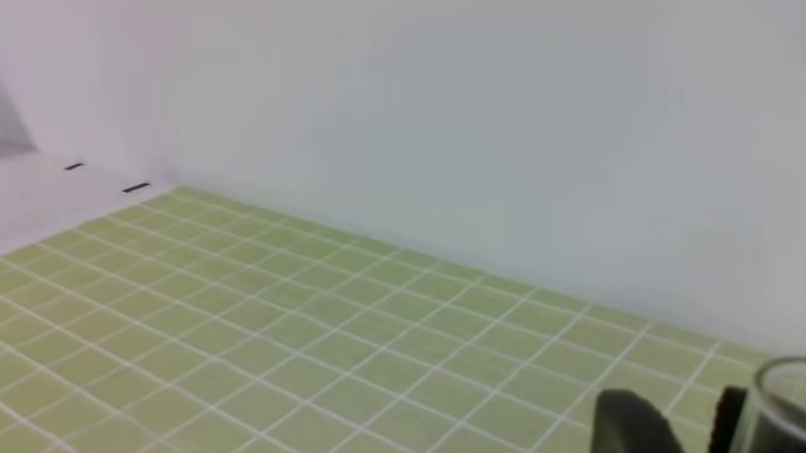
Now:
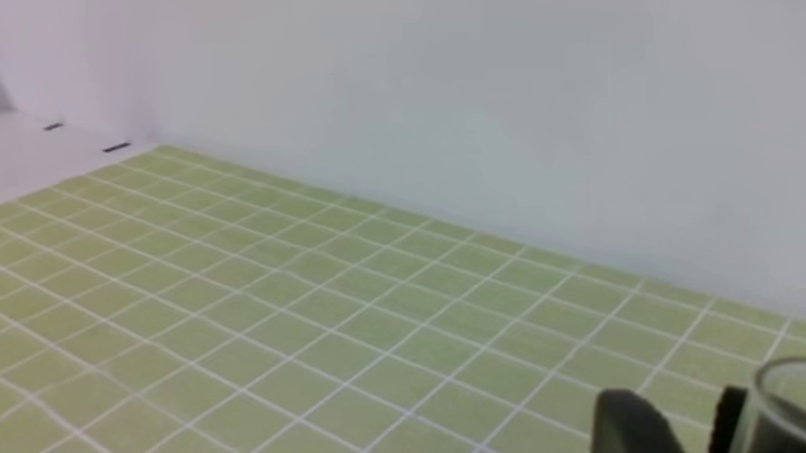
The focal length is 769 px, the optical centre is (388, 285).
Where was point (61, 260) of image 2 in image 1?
[85, 303]
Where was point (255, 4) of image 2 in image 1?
[272, 54]
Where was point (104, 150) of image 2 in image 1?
[124, 190]
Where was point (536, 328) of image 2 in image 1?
[545, 371]
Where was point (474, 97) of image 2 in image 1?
[483, 145]
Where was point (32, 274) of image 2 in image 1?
[57, 318]
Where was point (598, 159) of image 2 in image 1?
[604, 205]
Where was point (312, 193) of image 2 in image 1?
[327, 234]
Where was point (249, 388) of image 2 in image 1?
[268, 433]
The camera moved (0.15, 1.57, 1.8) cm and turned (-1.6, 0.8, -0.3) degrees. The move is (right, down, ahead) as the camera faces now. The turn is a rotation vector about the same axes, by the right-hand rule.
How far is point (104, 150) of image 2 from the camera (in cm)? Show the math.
In image 1: (124, 190)
Lens distortion: small
With the camera's turn undone = (124, 190) rotated by (1.6, -0.8, 0.3) degrees = (111, 166)
Disparity in y = 166 - 150 = 16 px
Pixels from centre = 166 - 285 = -119 px
Depth = (focal length * move down - pixels from centre * move ahead) / disparity = (769 * 1.57 - (-119) * 1.8) / 16 = (1207.33 - (-214.2)) / 16 = 1421.53 / 16 = 88.8 cm
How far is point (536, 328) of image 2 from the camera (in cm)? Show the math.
In image 1: (545, 371)
Lens distortion: small
With the camera's turn undone = (545, 371) rotated by (1.6, -0.8, 0.3) degrees = (533, 350)
Disparity in y = 350 - 328 = 22 px
Pixels from centre = 350 - 285 = 65 px
Depth = (focal length * move down - pixels from centre * move ahead) / disparity = (769 * 1.57 - 65 * 1.8) / 22 = (1207.33 - 117) / 22 = 1090.33 / 22 = 49.6 cm
